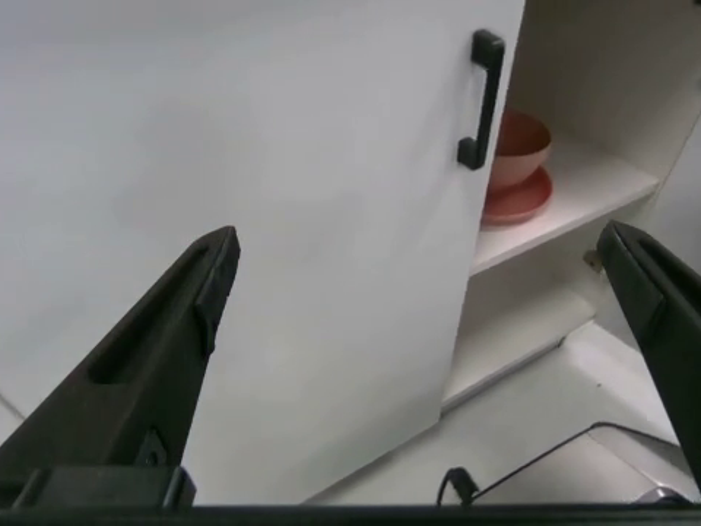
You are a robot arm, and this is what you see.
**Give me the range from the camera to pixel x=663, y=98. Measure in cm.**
59.6 centimetres

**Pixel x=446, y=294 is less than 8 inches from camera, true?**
no

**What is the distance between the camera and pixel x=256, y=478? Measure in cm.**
50.2 centimetres

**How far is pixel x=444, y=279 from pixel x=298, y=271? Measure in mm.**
173 millimetres

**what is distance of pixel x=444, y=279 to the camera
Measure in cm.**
46.5 centimetres

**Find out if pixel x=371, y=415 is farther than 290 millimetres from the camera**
yes

